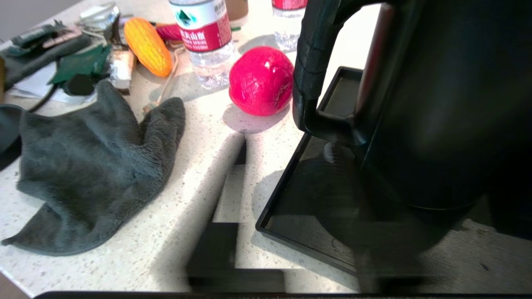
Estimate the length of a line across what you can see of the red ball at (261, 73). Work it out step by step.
Actual span ~ 8.0 cm
Edges: (260, 116), (262, 45)
Span in the image = sqrt((262 - 260)**2 + (116 - 45)**2) = 71 px
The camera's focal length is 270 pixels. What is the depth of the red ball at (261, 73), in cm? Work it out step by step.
Depth = focal length * actual span / span in the image = 270 * 8.0 / 71 = 30.4 cm
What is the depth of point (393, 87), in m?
0.180
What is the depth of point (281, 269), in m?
0.230
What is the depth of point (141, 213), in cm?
27.3
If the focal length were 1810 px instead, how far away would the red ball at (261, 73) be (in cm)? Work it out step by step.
Depth = focal length * actual span / span in the image = 1810 * 8.0 / 71 = 203.9 cm
